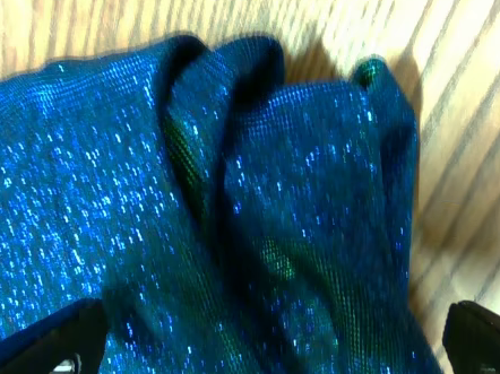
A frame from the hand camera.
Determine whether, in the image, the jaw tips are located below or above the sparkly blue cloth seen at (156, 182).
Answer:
Below
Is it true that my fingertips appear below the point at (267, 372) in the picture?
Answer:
Nope
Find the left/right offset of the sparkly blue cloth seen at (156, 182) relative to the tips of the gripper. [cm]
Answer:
3.1 cm left
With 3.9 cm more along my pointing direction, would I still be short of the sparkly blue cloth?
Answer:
Nope
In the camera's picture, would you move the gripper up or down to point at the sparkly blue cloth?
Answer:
Up
